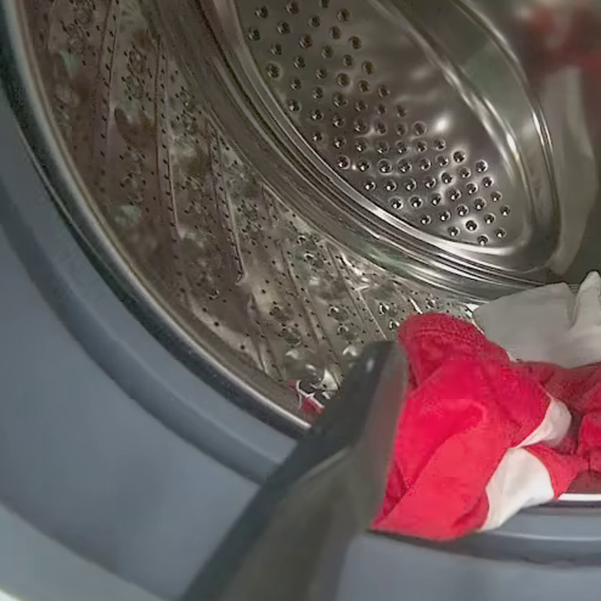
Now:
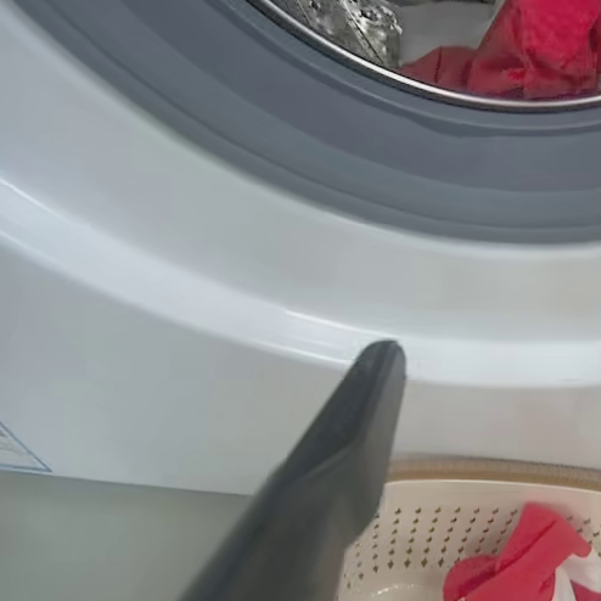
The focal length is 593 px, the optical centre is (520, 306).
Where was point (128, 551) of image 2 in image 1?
out of view
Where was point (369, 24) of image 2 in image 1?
hidden
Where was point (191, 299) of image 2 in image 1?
out of view
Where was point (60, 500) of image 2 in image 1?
out of view
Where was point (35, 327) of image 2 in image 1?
out of view
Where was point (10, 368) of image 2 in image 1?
out of view
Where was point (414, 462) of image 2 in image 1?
out of view
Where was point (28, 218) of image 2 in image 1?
out of view
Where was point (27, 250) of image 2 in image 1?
out of view
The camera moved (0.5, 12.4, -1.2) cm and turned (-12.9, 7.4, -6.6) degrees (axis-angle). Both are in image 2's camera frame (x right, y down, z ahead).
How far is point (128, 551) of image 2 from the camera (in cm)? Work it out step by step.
In image 1: out of view, so can't triangulate
Depth ≈ 41.0 cm
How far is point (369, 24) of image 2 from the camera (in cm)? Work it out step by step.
In image 1: hidden, so can't triangulate
Depth ≈ 46.3 cm
